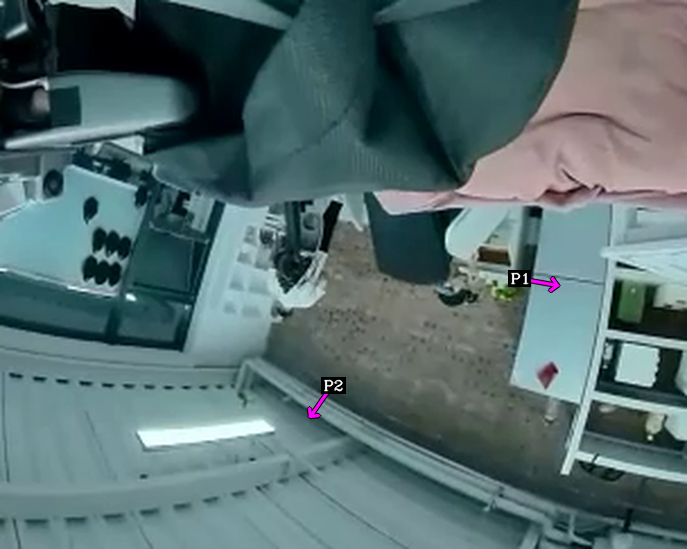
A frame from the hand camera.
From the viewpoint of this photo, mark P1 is 235 cm away.
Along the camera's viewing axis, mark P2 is 429 cm out.
